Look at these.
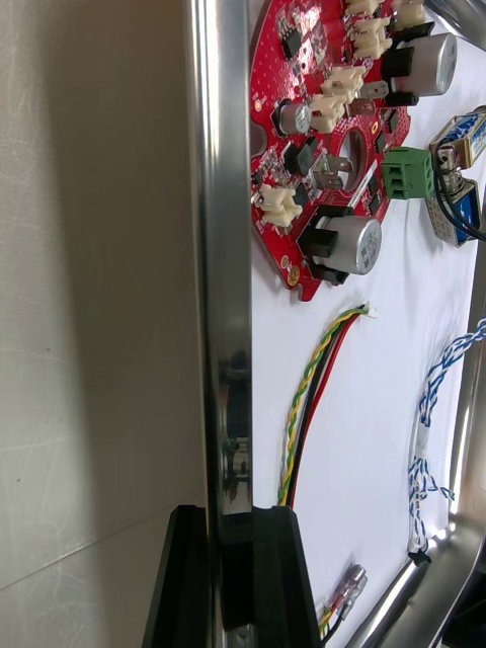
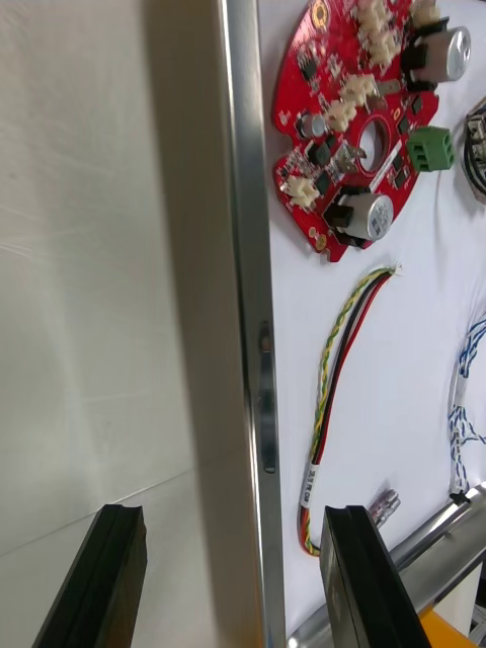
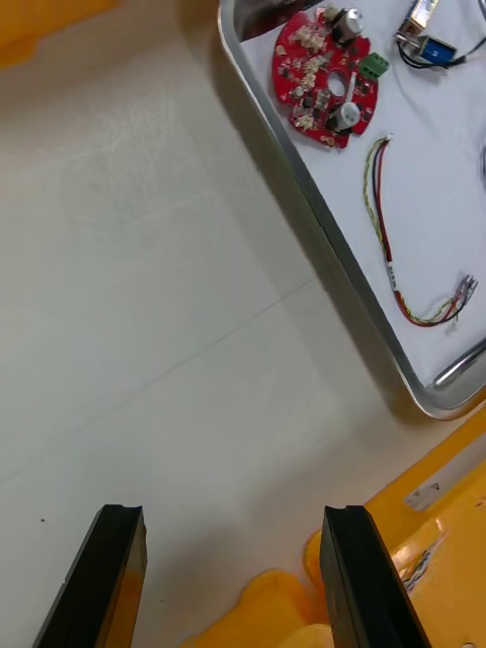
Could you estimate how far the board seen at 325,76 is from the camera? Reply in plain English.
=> Close to 28.9 cm.
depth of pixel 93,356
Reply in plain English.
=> Close to 26.2 cm.
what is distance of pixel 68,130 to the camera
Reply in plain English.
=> It's 25.0 cm away.
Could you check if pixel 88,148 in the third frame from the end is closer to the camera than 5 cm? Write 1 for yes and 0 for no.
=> 0
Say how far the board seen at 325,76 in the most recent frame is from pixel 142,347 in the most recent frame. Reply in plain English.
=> Close to 23.6 cm.
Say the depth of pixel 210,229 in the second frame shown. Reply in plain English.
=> 13.3 cm from the camera.
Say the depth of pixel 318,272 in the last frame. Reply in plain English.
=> Around 30.4 cm.
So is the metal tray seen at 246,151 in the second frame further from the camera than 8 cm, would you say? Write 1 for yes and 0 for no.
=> 1
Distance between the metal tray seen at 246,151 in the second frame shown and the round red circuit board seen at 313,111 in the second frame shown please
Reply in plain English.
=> ~3.8 cm
